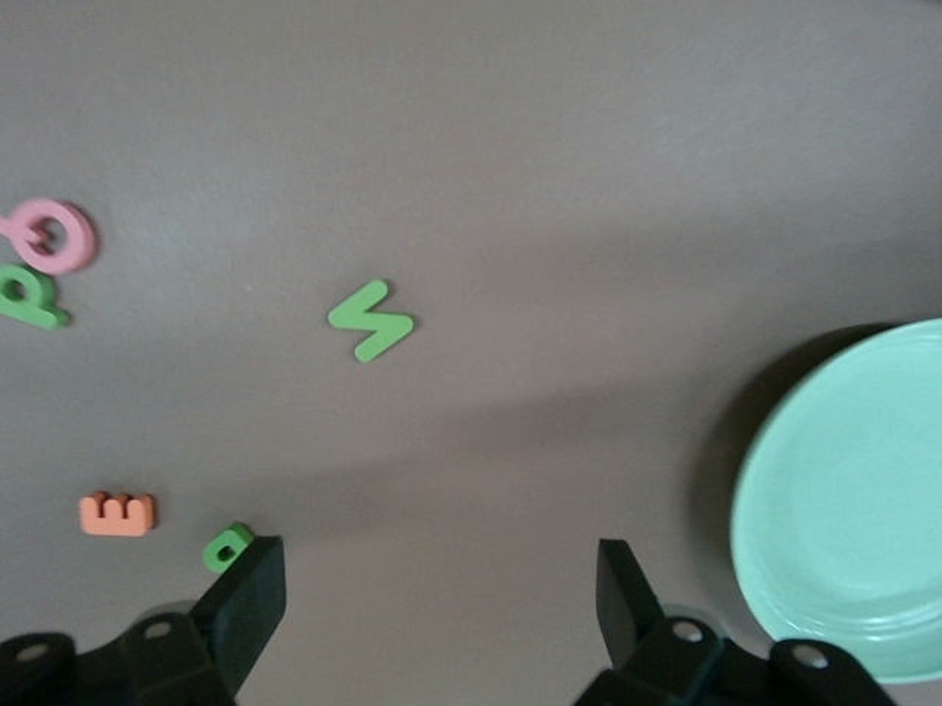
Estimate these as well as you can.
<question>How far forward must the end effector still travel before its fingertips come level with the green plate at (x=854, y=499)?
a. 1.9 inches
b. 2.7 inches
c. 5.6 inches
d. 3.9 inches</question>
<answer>c</answer>
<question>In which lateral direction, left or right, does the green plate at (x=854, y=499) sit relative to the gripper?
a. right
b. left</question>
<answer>a</answer>
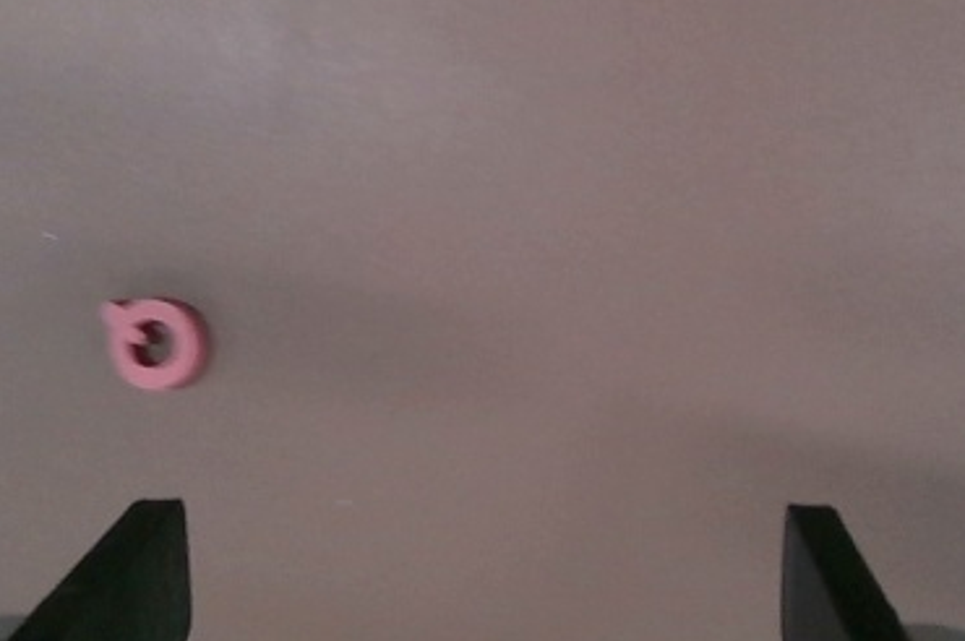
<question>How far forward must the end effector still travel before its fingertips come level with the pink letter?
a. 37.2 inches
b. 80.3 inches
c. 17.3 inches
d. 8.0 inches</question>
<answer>d</answer>
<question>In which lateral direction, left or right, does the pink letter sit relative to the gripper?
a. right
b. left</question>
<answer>b</answer>
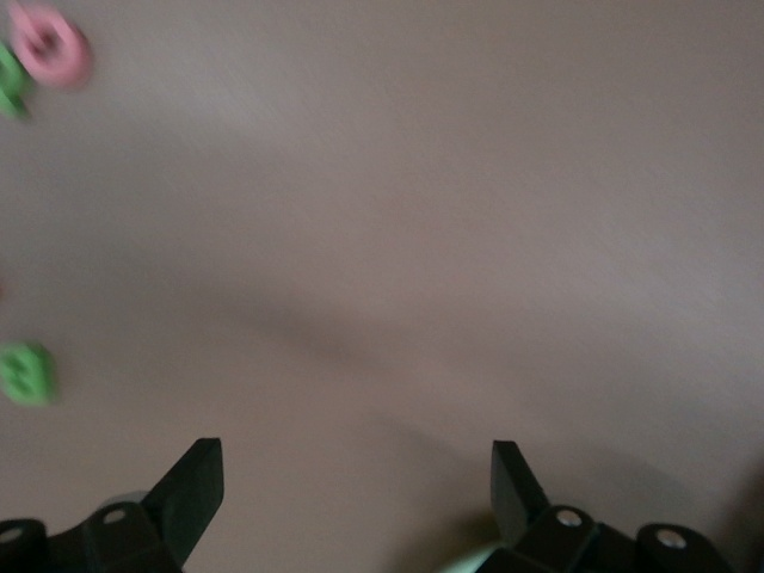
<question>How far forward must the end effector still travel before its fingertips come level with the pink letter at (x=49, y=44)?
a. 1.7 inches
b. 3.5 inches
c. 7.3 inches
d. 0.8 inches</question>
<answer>b</answer>
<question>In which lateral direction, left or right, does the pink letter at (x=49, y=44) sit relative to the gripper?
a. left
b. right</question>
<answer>a</answer>
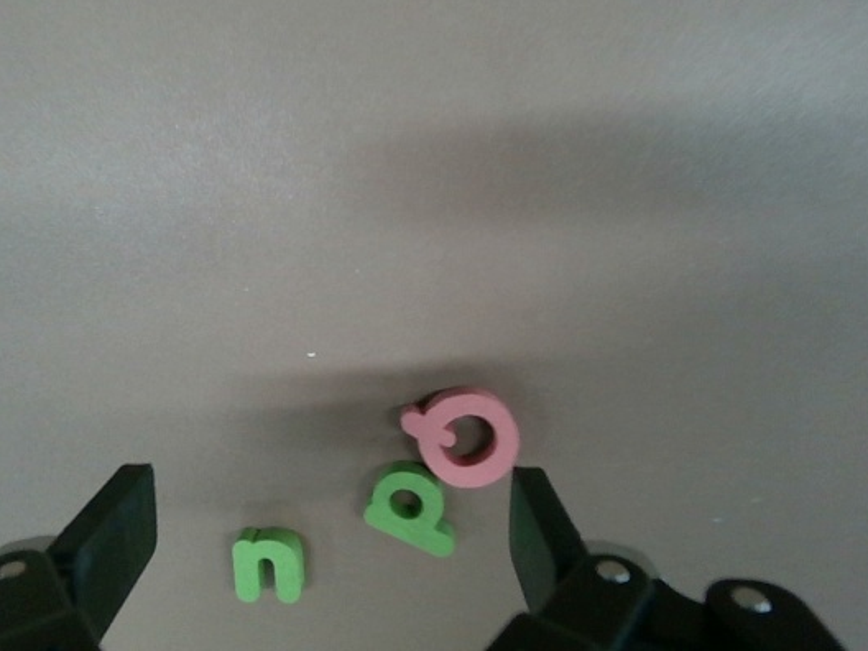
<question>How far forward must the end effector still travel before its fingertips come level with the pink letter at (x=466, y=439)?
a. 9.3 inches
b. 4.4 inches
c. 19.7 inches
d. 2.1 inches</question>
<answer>d</answer>
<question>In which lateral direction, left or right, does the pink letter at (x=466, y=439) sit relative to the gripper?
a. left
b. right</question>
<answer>b</answer>
